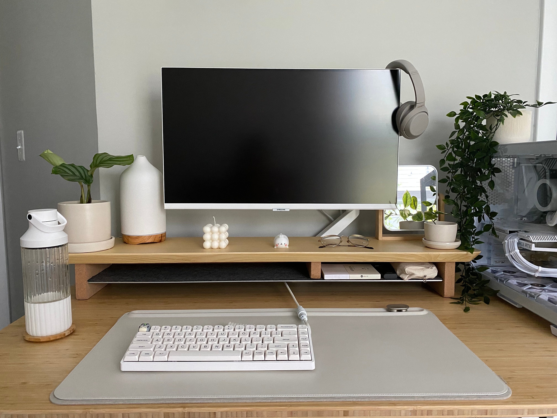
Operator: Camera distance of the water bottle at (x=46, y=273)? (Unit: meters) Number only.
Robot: 0.97
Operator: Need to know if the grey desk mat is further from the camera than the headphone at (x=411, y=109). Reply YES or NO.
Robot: NO
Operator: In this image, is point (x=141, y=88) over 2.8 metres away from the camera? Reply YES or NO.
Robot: NO
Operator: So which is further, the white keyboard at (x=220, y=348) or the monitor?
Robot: monitor
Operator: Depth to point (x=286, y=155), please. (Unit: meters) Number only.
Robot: 1.27
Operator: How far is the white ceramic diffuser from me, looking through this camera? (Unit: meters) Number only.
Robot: 1.26
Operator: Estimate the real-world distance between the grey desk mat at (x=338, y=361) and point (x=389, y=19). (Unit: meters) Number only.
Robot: 0.94
